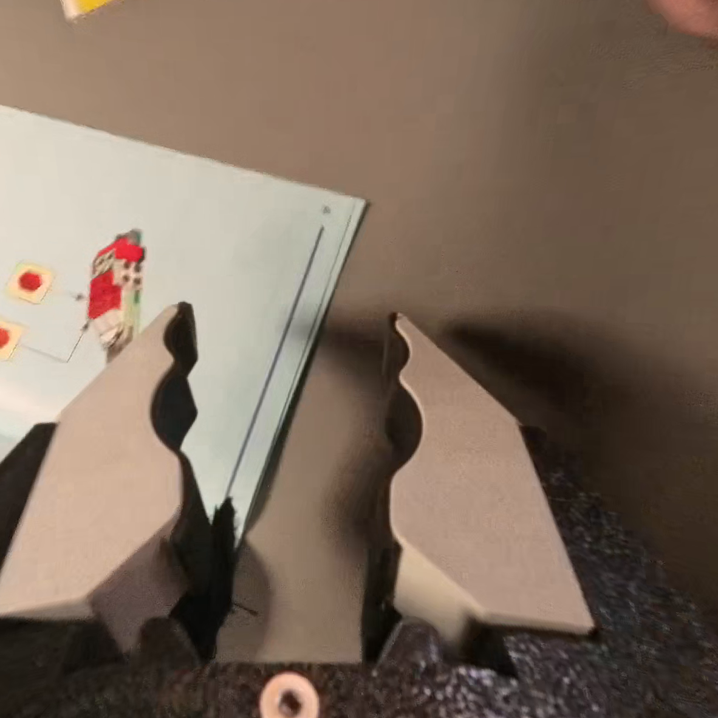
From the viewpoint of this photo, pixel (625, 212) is 18.5 cm away.
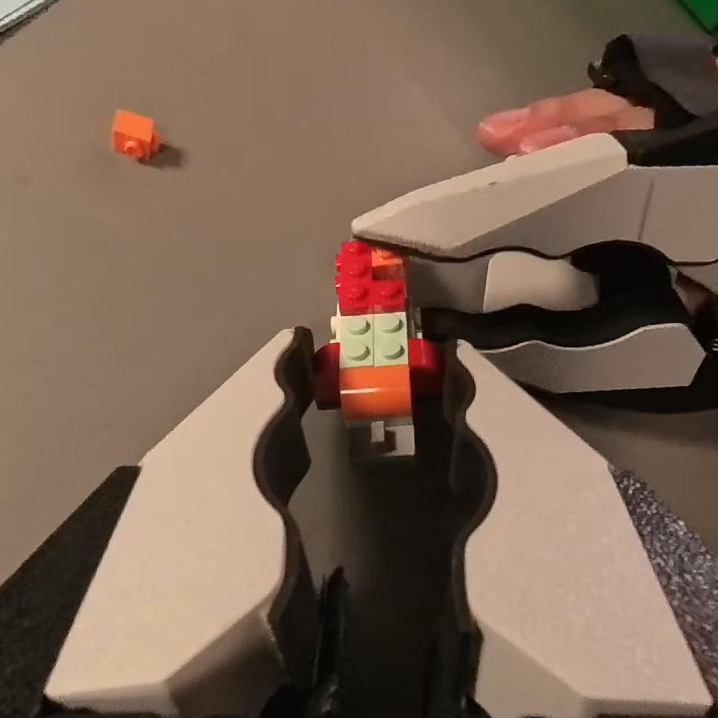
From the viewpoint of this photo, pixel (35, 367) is 14.6 cm away.
